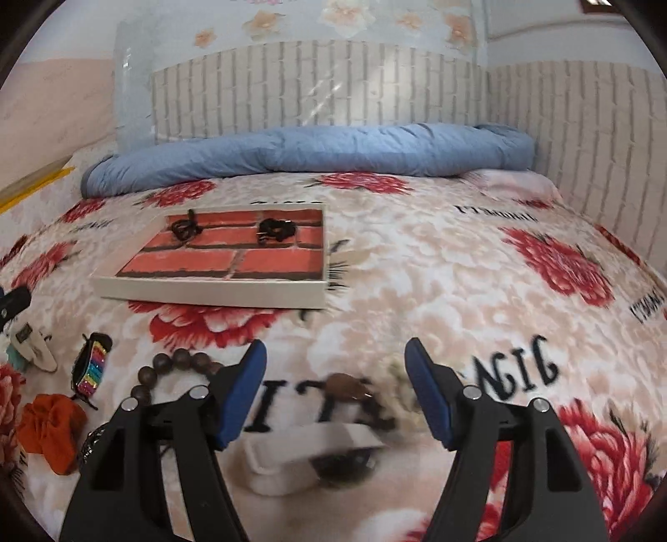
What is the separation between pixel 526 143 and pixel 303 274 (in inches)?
40.78

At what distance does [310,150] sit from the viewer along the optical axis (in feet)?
2.581

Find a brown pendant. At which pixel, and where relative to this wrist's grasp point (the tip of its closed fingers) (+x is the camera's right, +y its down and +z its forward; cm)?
(344, 386), offset (0.7, 4.9, 5.2)

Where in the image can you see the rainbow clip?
[91,368]

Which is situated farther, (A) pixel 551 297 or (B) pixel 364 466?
(A) pixel 551 297

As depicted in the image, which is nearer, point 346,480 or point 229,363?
point 346,480

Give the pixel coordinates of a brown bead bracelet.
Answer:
(175,368)

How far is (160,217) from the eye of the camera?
416 mm

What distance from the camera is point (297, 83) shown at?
98.3 cm

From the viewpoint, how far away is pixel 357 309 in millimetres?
267

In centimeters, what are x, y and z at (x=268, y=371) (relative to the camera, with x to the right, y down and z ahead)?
(-5.5, 8.1, 19.8)

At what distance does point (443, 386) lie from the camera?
80 millimetres

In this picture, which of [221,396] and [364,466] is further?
[364,466]

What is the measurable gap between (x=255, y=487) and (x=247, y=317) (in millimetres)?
169

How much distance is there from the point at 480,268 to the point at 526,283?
0.078 meters

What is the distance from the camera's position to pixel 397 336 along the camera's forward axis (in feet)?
0.755

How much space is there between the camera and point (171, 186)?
790 millimetres

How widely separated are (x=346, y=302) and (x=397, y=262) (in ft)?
0.335

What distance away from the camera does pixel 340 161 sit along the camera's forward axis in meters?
0.795

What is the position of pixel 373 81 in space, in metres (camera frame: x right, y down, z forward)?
(0.190, -0.942, 0.989)
